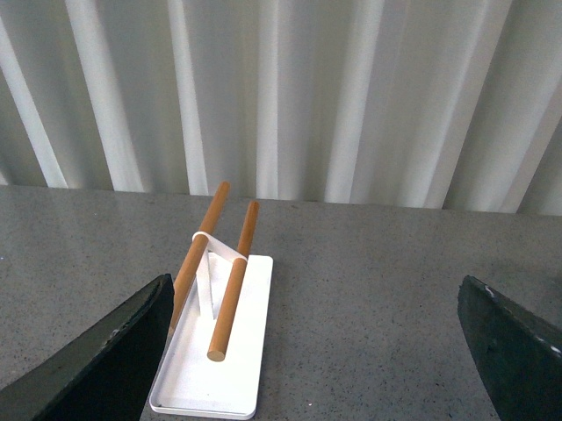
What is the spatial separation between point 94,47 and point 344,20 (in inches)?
15.90

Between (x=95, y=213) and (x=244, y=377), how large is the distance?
45.2 centimetres

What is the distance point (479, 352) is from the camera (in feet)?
0.296

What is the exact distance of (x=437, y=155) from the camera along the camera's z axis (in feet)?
2.121

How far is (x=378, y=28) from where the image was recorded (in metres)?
0.526

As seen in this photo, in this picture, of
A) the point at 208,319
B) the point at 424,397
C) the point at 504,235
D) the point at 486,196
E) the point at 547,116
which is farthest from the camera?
the point at 486,196

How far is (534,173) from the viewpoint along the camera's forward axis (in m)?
0.670

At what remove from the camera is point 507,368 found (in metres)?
0.081

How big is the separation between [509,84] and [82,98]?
2.530ft

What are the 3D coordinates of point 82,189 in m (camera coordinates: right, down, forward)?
(-0.417, -0.054, 0.731)

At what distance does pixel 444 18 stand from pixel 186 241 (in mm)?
547

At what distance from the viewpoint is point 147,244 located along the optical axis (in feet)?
1.893

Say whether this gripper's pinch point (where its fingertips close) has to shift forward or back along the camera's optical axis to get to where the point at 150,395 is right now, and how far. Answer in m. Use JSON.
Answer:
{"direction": "forward", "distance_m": 0.254}

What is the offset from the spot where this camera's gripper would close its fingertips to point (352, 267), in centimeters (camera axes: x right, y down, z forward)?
(10.4, 5.9, 44.8)

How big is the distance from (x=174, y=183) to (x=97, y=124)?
0.185 metres

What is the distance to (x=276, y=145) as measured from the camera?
64.8 centimetres

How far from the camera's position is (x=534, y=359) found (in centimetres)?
7.4

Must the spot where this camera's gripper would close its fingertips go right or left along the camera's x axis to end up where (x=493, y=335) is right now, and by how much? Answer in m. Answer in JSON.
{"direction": "right", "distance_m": 0.043}

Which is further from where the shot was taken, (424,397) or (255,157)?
(255,157)

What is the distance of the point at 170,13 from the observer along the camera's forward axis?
536mm

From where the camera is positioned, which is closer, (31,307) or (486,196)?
(31,307)

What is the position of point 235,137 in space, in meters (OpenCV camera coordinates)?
(-0.087, -0.153, 0.681)

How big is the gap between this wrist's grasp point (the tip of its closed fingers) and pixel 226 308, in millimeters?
229

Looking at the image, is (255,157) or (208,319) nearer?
(208,319)

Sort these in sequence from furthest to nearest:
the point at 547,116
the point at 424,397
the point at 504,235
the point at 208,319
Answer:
the point at 504,235
the point at 547,116
the point at 208,319
the point at 424,397

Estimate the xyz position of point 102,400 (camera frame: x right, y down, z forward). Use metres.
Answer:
(-0.035, 0.036, 0.068)

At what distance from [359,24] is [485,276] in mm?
437
